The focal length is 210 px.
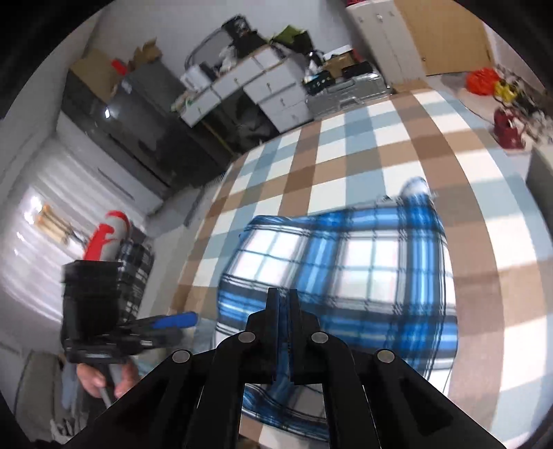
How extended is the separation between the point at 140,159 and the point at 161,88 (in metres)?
0.871

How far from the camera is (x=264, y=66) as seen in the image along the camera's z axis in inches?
41.38

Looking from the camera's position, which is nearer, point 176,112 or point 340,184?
point 340,184

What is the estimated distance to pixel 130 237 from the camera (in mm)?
480

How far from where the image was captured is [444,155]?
0.237 meters

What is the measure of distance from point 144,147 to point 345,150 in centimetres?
219.2

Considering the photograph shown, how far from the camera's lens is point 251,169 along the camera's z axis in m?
0.557

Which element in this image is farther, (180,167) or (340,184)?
(180,167)

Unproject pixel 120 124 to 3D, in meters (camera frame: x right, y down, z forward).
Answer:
(-1.625, -1.154, 1.465)

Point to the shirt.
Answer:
(349, 262)

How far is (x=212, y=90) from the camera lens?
3.924ft

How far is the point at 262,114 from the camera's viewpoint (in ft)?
4.855

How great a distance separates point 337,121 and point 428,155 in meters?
0.264

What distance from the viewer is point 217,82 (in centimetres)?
115.0

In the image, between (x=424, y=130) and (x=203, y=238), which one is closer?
(x=424, y=130)

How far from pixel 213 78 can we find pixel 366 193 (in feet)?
4.975

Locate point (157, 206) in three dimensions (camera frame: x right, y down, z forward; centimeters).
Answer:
(-166.1, -43.1, 252.1)

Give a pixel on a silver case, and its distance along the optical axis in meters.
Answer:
[345, 93], 0.905 meters

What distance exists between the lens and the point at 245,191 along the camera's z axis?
0.503m
